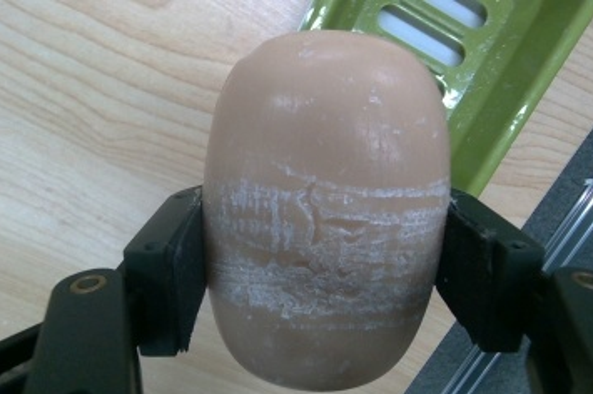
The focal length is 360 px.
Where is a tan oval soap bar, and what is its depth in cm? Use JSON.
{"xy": [328, 176], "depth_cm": 7.0}
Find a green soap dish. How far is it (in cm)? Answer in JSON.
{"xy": [493, 45], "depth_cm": 15.7}
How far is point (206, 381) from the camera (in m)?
0.208
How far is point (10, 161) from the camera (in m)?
0.172
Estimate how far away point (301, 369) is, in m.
0.082
